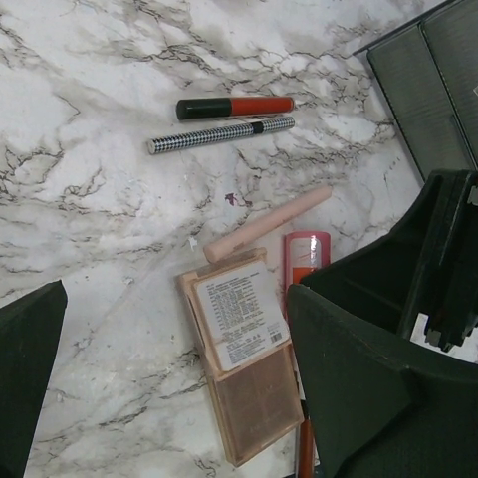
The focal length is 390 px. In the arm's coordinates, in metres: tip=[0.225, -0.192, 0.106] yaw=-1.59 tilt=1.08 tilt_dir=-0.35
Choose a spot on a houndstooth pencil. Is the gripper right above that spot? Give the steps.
Houndstooth pencil: at (179, 141)
Going straight down, the gripper lands at: (95, 291)
Gap right in the picture ≈ 0.049 m
Gap up in the picture ≈ 0.097 m
Picture right, in the arm's axes = (cos(yaw), sin(yaw)) = (cos(-1.59), sin(-1.59)) = (-0.019, -1.000)
Picture up, in the arm's axes = (-sin(yaw), cos(yaw)) = (1.000, -0.019)
Move = gap right × picture right + gap up × picture up = 0.049 × (-0.019, -1.000) + 0.097 × (1.000, -0.019) = (0.096, -0.051) m
New position = tip + move = (0.225, -0.192) + (0.096, -0.051) = (0.321, -0.243) m
Distance to move = √(0.096² + (-0.051)²) = 0.109 m
Lined up (within 0.02 m)? 0.109 ≥ 0.02, so no
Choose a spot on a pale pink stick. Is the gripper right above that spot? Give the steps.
Pale pink stick: at (243, 236)
Going straight down, the gripper lands at: (95, 291)
Gap right in the picture ≈ 0.105 m
Gap up in the picture ≈ 0.039 m
Picture right, in the arm's axes = (cos(yaw), sin(yaw)) = (cos(-1.59), sin(-1.59)) = (-0.019, -1.000)
Picture up, in the arm's axes = (-sin(yaw), cos(yaw)) = (1.000, -0.019)
Move = gap right × picture right + gap up × picture up = 0.105 × (-0.019, -1.000) + 0.039 × (1.000, -0.019) = (0.037, -0.106) m
New position = tip + move = (0.225, -0.192) + (0.037, -0.106) = (0.262, -0.298) m
Distance to move = √(0.037² + (-0.106)²) = 0.112 m
Lined up (within 0.02 m)? 0.112 ≥ 0.02, so no
